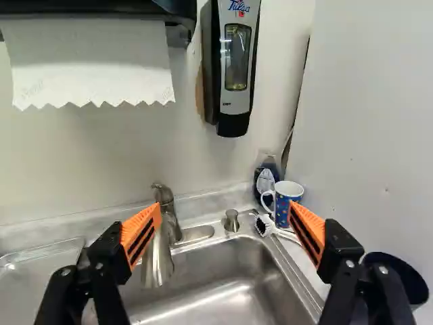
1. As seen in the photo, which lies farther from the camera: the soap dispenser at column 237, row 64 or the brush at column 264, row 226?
the brush
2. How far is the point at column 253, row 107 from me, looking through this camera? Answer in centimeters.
50.6cm
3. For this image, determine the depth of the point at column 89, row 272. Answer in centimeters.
9.9cm
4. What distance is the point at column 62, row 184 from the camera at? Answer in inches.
16.8in
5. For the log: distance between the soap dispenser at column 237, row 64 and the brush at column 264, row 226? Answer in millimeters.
445mm
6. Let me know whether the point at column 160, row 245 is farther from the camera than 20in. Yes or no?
no
